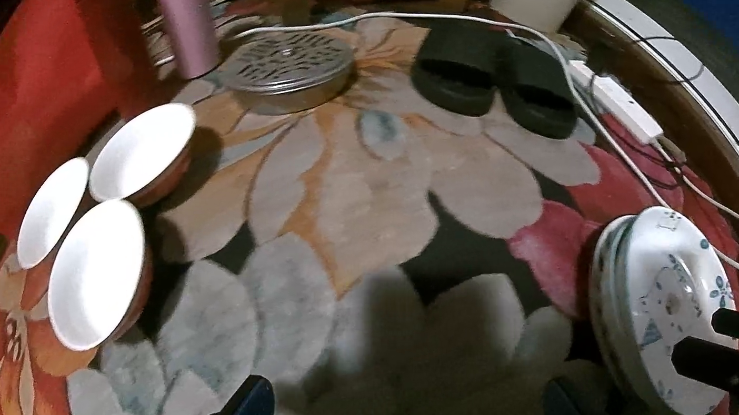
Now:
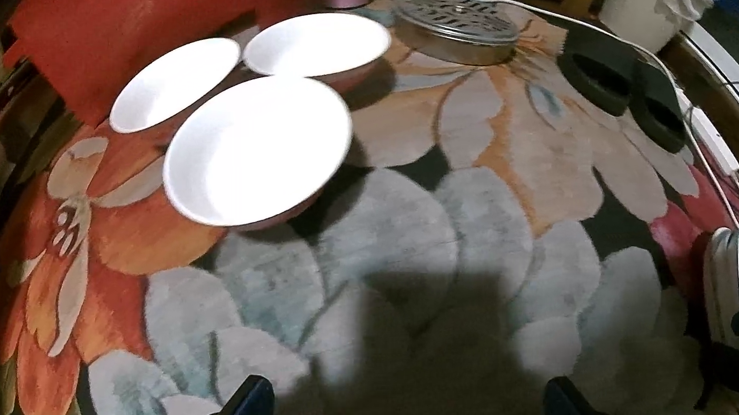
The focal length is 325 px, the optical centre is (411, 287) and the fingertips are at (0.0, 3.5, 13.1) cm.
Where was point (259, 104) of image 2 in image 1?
[92, 236]
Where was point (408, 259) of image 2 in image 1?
[219, 344]
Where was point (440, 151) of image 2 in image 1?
[248, 228]
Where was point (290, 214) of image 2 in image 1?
[122, 328]
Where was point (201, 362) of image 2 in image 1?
out of view
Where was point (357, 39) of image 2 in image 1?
[171, 133]
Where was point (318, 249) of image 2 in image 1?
[157, 345]
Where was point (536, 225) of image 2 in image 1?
[339, 284]
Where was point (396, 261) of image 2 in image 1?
[210, 348]
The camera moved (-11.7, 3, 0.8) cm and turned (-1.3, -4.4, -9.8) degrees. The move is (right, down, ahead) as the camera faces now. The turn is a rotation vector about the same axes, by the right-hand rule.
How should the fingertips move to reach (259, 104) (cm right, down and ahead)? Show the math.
Same point in image 1: (92, 236)
Lens distortion: too large to triangulate
Estimated depth ≈ 16.6 cm
Right of the camera ≈ -9.7 cm
Down from the camera ≈ -11.6 cm
From the fingertips = (right, down, depth) - fingertips = (-9.7, -11.6, 16.6) - (0.0, 3.5, 13.1) = (-9.7, -15.1, 3.5) cm
Is that point where the fingertips would close? no
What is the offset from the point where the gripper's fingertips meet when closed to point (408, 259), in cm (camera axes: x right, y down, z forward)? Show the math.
Same point in image 1: (219, 344)
Lens distortion: too large to triangulate
Estimated depth ≈ 19.0 cm
Right of the camera = (x - centre x) * depth / focal length = (408 - 411) * 19.0 / 325 = -0.2 cm
Down from the camera = (y - centre y) * depth / focal length = (259 - 287) * 19.0 / 325 = -1.6 cm
From the fingertips = (right, down, depth) - fingertips = (-0.2, -1.6, 19.0) - (0.0, 3.5, 13.1) = (-0.2, -5.1, 5.9) cm
Is that point where the fingertips would close? no
